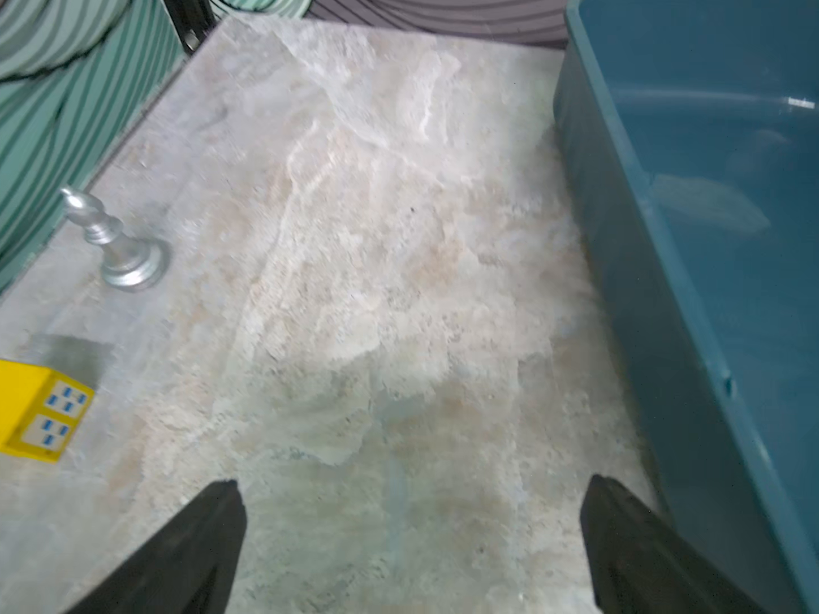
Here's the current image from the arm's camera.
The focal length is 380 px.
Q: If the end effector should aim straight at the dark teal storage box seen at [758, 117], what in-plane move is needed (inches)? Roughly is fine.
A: 10 right, then 2 up
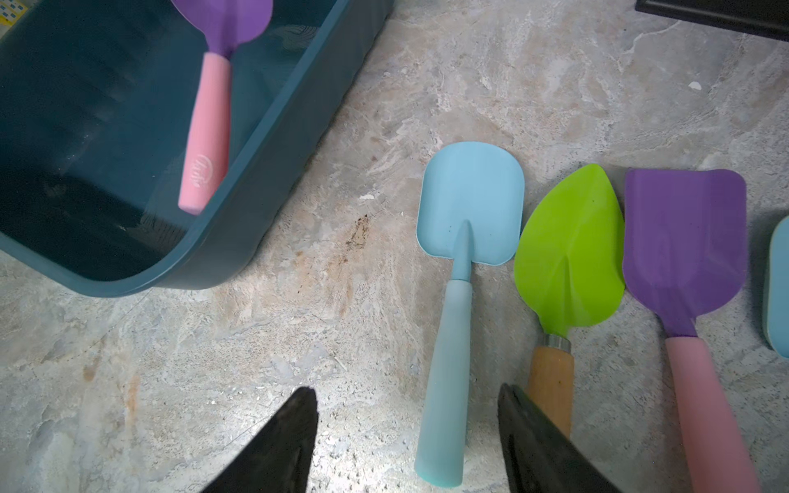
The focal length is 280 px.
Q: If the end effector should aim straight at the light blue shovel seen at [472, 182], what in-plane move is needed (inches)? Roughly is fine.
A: 2 right, then 1 up
